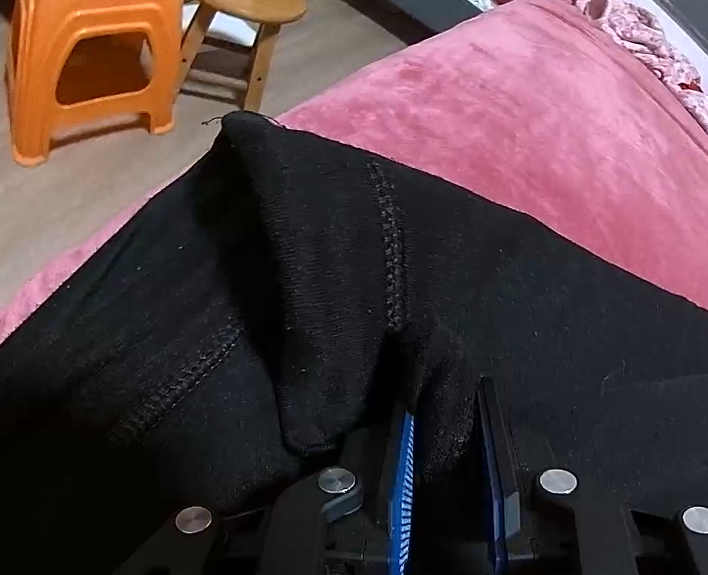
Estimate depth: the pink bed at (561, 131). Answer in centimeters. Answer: Approx. 32.2cm.
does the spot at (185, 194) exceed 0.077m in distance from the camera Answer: Yep.
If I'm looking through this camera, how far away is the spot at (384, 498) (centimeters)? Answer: Approx. 7.4cm.
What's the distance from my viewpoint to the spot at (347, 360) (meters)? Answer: Approx. 0.109m.
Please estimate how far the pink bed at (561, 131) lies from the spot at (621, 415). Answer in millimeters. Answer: Approx. 263mm.
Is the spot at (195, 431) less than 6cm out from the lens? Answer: Nope.
